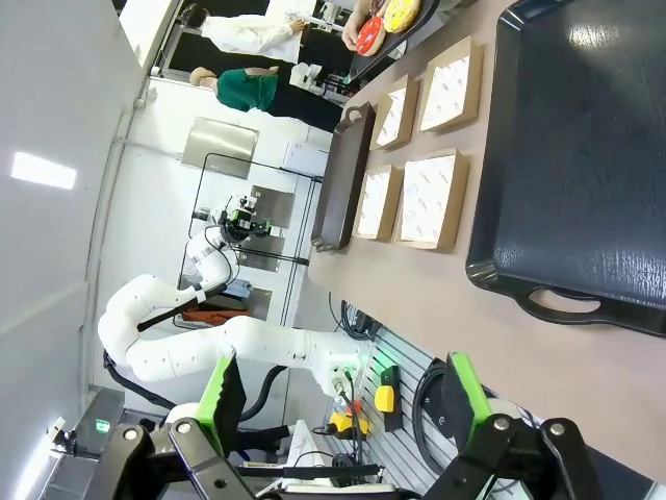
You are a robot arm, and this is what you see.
Find how much deeper the spot at (77, 305) is than the spot at (223, 86) in this image.
1) 0.6 m
2) 1.1 m
Answer: 1) 0.6 m
How far off is the spot at (513, 107) from whoever took this picture?
1) 1.5 m
2) 2.9 m
3) 0.4 m
4) 0.8 m
Answer: 3) 0.4 m
What is the depth value of the spot at (594, 358)?
1) 0.1 m
2) 0.9 m
3) 0.3 m
4) 0.5 m
Answer: 3) 0.3 m
Estimate the distance that separates the spot at (513, 107) and the spot at (77, 305).
1) 2.5 m
2) 3.8 m
3) 5.8 m
4) 1.6 m
Answer: 2) 3.8 m
What's the distance to the spot at (408, 145) from the camera position?
1) 0.7 m
2) 0.4 m
Answer: 1) 0.7 m
i need the depth for the spot at (285, 405)
1) 6.5 m
2) 2.8 m
3) 4.2 m
Answer: 3) 4.2 m
What distance is the spot at (90, 165) from the camera at?
1) 2.7 m
2) 1.8 m
Answer: 1) 2.7 m
